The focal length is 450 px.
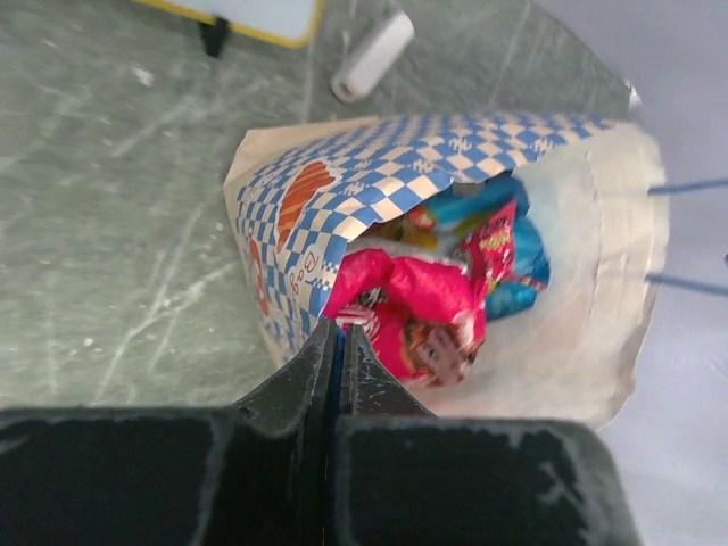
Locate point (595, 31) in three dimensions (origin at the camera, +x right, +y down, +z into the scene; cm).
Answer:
(35.1, -37.0, 66.5)

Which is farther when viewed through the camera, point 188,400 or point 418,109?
point 418,109

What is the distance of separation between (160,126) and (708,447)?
88.3 cm

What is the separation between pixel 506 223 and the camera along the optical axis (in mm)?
386

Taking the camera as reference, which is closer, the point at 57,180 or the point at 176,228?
the point at 57,180

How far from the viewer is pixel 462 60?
1.823 feet

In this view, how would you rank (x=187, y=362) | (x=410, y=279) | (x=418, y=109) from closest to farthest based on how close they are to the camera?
(x=410, y=279), (x=187, y=362), (x=418, y=109)

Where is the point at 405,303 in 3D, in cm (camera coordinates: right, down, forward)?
(3.2, 2.0, 33.6)

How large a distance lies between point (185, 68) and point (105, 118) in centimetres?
7.9

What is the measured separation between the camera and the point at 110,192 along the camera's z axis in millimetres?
357

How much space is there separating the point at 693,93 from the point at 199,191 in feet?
2.800

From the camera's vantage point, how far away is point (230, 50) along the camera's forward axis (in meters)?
0.394

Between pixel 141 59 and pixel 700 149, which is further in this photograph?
pixel 700 149

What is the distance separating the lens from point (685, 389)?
730mm

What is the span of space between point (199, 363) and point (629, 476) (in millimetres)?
777

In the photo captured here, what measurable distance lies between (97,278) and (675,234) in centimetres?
86.6

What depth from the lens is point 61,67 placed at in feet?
1.072

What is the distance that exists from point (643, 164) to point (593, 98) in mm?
442

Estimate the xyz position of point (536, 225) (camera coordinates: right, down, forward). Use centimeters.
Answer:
(16.1, -4.7, 41.3)

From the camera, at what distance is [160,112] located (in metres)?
0.369

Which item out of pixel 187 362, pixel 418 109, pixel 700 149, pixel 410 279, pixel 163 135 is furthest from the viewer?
pixel 700 149

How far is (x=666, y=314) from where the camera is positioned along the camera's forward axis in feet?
2.509

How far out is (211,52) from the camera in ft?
1.190
